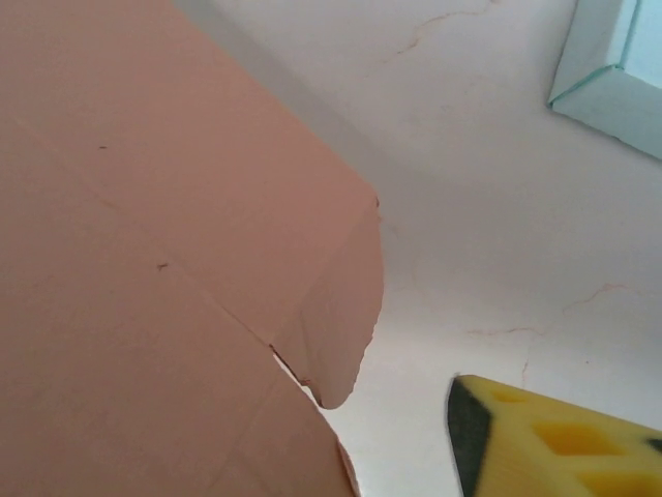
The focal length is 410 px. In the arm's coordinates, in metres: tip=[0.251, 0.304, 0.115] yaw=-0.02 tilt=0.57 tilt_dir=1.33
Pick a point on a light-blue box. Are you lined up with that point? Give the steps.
Light-blue box: pixel (607, 83)
Going straight down, the gripper lands at: (304, 336)
Offset right in the image ≈ 0.133 m
Offset up in the image ≈ 0.117 m
Image right, in the arm's axes = (cos(yaw), sin(yaw)) = (cos(-0.02), sin(-0.02)) = (1.000, -0.020)
Image up, in the arm's axes = (-sin(yaw), cos(yaw)) = (0.020, 1.000)
Move = offset right · image right + offset up · image up = 0.133 · (1.000, -0.020) + 0.117 · (0.020, 1.000) = (0.135, 0.114) m
Goal = tip + move = (0.251, 0.304) + (0.135, 0.114) = (0.386, 0.418) m
Distance to move = √(0.135² + 0.114²) = 0.177 m
Lined up (within 0.02 m)? 0.177 ≥ 0.02, so no
